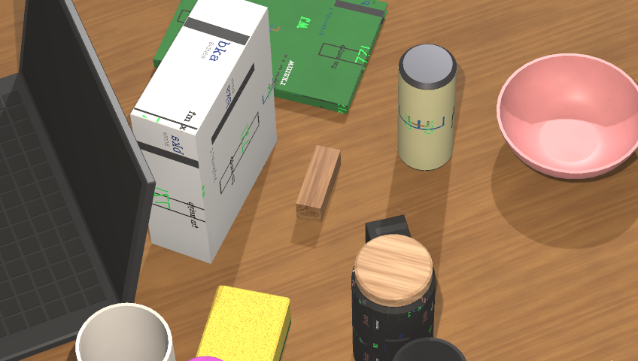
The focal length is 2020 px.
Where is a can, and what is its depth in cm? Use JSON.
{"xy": [426, 106], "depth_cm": 184.3}
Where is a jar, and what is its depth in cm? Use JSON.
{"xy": [391, 296], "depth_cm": 168.1}
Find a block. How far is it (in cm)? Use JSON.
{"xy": [318, 183], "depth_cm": 189.5}
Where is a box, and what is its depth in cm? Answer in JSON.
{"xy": [208, 124], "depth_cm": 173.5}
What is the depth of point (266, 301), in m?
1.803
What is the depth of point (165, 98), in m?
1.734
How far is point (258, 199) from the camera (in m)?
1.915
